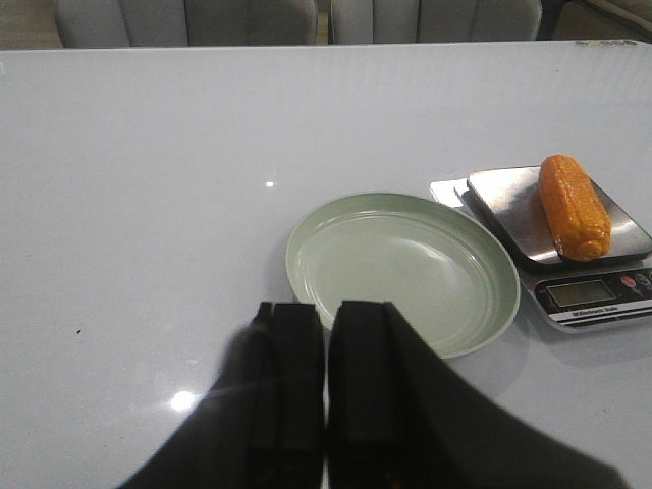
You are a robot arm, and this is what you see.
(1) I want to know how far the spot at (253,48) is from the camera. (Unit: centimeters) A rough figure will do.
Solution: About 84 centimeters.
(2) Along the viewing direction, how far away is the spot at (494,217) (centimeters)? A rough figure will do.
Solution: Estimated at 47 centimeters.
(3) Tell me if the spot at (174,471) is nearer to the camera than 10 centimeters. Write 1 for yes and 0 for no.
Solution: 1
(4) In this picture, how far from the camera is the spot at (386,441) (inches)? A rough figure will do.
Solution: 3 inches from the camera.
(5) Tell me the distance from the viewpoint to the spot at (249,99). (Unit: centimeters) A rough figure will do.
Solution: It's about 69 centimeters away.
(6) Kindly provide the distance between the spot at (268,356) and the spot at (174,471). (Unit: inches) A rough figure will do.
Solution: Somewhere around 1 inch.
